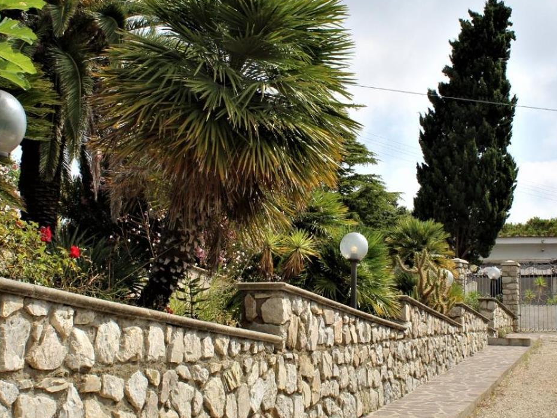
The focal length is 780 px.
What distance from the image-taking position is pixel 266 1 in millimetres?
7070

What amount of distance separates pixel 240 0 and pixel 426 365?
7623 mm

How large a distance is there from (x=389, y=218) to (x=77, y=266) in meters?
16.3

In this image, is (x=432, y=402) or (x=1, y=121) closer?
(x=1, y=121)

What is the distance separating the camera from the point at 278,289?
6.99 metres

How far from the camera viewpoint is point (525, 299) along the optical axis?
95.3ft

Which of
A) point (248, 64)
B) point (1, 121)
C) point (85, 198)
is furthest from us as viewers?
point (85, 198)

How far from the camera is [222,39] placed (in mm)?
7372

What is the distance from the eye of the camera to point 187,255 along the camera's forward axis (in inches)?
279

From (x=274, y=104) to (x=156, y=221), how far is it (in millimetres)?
4198

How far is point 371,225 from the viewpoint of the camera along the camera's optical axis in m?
21.5

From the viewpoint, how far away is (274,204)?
7.65 metres

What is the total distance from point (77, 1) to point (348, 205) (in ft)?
36.8

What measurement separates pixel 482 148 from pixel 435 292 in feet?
41.4

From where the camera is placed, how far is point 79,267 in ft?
22.0

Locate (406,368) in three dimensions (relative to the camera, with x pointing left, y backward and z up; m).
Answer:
(-1.86, -11.36, -2.32)

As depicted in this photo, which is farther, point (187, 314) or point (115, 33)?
point (115, 33)

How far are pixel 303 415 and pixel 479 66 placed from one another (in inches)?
853

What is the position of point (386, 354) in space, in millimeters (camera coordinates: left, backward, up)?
(-1437, -10313, -1920)

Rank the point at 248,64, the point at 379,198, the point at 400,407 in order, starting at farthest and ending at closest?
the point at 379,198, the point at 400,407, the point at 248,64

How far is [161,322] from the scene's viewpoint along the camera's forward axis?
16.9 feet

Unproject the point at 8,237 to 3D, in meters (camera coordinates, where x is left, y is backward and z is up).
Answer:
(2.01, -5.85, -0.21)
